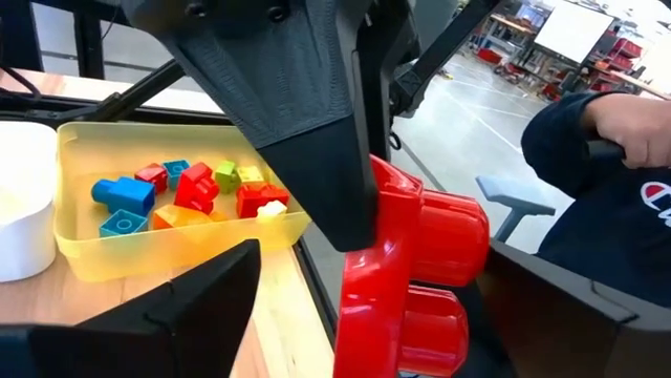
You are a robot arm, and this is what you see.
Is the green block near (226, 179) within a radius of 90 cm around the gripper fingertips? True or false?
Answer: true
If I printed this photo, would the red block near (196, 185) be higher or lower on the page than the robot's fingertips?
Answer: higher
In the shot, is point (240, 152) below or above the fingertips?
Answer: above
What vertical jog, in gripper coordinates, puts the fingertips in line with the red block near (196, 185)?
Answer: 6.8 cm down
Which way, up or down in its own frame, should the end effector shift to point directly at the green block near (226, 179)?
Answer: down
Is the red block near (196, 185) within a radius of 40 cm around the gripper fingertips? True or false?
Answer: true
